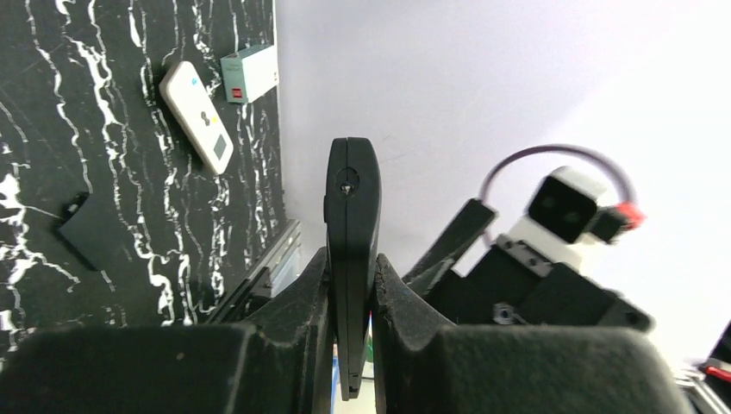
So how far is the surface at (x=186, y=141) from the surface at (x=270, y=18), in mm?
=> About 312 millimetres apart.
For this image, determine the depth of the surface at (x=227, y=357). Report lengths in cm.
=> The camera is 3.3 centimetres from the surface at (x=227, y=357).
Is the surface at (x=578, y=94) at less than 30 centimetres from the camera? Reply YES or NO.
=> NO.
